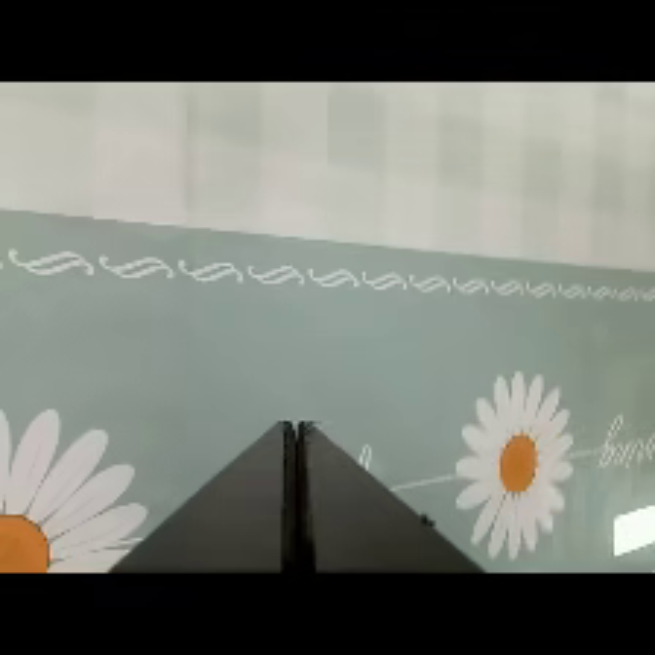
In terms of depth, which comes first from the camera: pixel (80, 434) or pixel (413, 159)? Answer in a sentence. I'd say pixel (80, 434).
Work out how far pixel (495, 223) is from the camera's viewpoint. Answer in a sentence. Its depth is about 425 mm.
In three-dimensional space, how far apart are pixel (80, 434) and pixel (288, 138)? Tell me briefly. Best guess: 165 mm.
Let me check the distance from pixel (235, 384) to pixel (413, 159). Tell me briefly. approx 162 mm
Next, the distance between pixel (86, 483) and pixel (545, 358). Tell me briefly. 306 mm
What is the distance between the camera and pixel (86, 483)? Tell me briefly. Roughly 284 mm from the viewpoint.
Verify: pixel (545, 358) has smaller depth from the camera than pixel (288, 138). No
